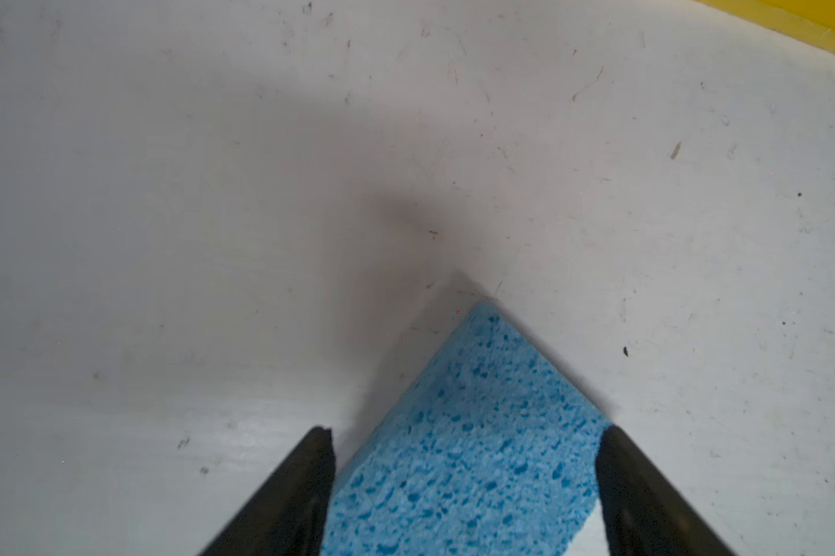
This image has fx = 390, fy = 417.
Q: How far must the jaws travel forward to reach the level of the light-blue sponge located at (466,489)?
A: 0.018 m
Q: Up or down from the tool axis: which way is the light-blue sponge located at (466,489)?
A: down
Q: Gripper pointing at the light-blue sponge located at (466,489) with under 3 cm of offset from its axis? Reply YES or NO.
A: NO
